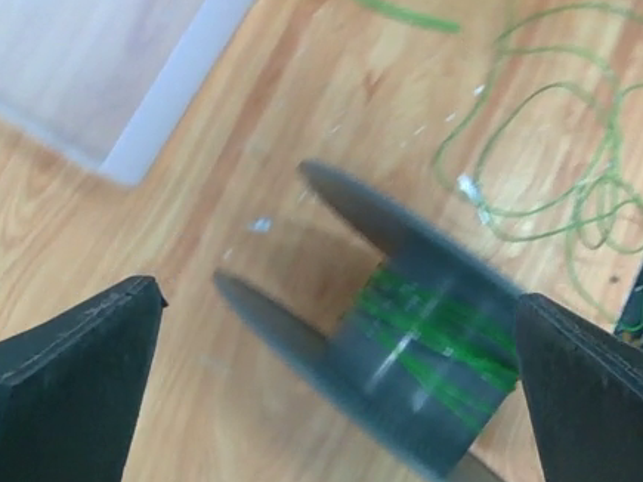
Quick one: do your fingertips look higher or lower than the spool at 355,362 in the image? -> Higher.
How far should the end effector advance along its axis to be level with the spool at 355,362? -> 0.04 m.
